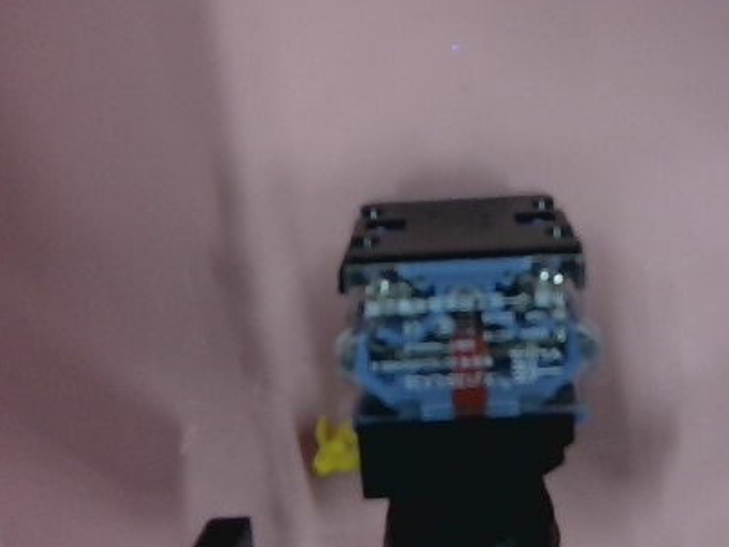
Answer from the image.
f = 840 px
Input: How far away does the spot at pixel [46, 287] sit from the point where this was shot? I need it in meters. No need to be exact.
Output: 0.15
Input: Estimate the true distance between the spot at pixel [46, 287] and the spot at pixel [221, 192]. I need it in meters. No need to be exact.
Output: 0.03
Input: What's the straight distance from the spot at pixel [700, 239] over to the spot at pixel [60, 167]? I need it in meters. No need to be exact.
Output: 0.11
Input: What's the straight distance from the spot at pixel [326, 354] over to the spot at pixel [359, 209]? I need it in meters. No need to be exact.
Output: 0.03
Input: what is distance of the spot at pixel [359, 209] to the camera
I need it in meters. No need to be exact.
Output: 0.14
Input: what is distance of the spot at pixel [221, 192] to the camera
I need it in meters. No need to be exact.
Output: 0.14
